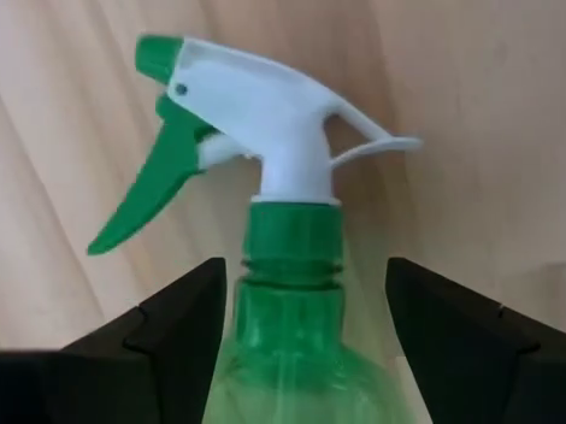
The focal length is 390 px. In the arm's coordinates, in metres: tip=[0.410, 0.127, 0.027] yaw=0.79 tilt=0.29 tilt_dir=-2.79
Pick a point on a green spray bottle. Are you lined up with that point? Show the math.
Green spray bottle: pixel (289, 328)
Where the gripper would land: (310, 278)
Error right in the image ≈ -0.004 m
Error up in the image ≈ -0.012 m
Image right, in the arm's axes = (cos(yaw), sin(yaw)) = (cos(0.79), sin(0.79)) = (0.704, 0.710)
Image up, in the arm's axes = (-sin(yaw), cos(yaw)) = (-0.710, 0.704)
Move = error right × image right + error up × image up = -0.004 × (0.704, 0.710) + (-0.012) × (-0.710, 0.704) = (0.006, -0.011) m
New position = tip + move = (0.410, 0.127) + (0.006, -0.011) = (0.416, 0.116) m
Length of the move = √(0.006² + (-0.011)²) = 0.013 m
Lined up (within 0.02 m)? 0.013 < 0.02, so yes
